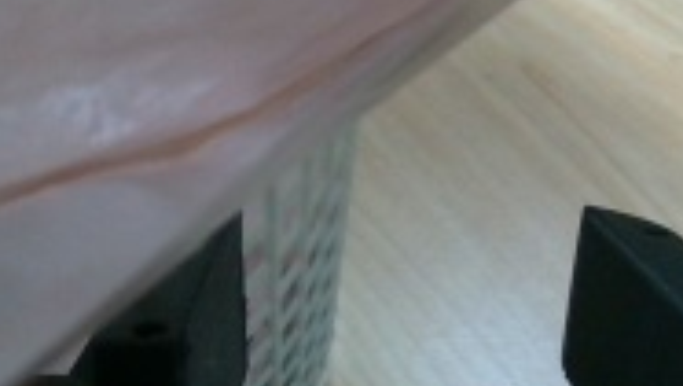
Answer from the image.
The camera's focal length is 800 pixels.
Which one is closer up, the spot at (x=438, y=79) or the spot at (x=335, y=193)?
Pretty sure it's the spot at (x=335, y=193).

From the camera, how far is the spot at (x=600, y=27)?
About 36.0 cm.

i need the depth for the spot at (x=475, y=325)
25.7 cm.

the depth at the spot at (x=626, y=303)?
Estimated at 8.8 cm.

